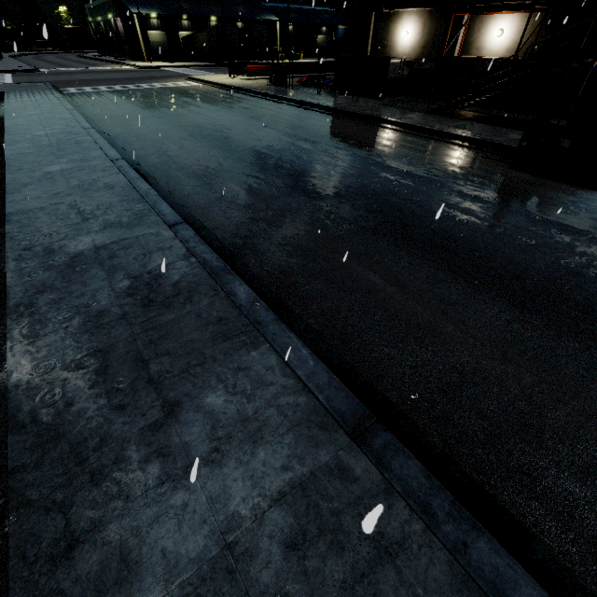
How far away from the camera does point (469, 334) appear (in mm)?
4070

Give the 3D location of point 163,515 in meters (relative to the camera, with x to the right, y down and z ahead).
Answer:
(-1.03, 1.65, 2.27)

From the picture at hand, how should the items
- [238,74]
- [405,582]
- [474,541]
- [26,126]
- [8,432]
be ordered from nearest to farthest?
[405,582]
[474,541]
[8,432]
[26,126]
[238,74]

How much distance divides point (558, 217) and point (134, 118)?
17766mm

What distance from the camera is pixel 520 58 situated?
1767 centimetres

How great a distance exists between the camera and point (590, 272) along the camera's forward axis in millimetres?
5195

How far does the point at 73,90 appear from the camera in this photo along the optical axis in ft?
72.8

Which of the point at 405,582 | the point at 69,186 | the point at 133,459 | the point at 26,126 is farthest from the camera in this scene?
the point at 26,126

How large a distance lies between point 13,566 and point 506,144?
1463 cm

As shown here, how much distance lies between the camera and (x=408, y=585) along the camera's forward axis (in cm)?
199

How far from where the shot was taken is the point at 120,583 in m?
1.99

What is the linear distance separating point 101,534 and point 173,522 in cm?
51

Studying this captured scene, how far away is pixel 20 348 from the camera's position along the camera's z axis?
3.48 meters

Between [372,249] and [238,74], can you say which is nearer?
[372,249]

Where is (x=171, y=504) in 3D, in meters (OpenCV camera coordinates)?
(-0.99, 1.60, 2.33)

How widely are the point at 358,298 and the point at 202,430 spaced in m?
2.86

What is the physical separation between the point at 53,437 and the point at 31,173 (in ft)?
28.0

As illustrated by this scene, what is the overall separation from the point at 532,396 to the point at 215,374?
3.54 m

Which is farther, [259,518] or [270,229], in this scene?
[270,229]

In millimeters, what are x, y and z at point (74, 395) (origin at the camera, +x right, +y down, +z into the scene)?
(-2278, 980, 3031)

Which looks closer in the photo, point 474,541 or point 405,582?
point 405,582

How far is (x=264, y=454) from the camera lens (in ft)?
8.57

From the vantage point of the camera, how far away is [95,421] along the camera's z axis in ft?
9.27
